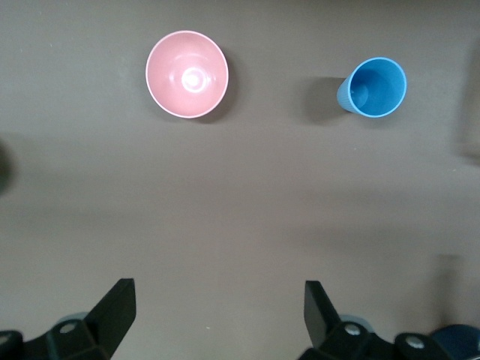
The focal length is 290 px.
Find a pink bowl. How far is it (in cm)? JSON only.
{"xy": [187, 69], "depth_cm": 50.5}
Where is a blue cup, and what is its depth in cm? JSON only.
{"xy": [373, 90], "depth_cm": 48.6}
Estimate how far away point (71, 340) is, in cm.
9.9
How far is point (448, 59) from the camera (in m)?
0.495
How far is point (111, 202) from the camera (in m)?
0.571
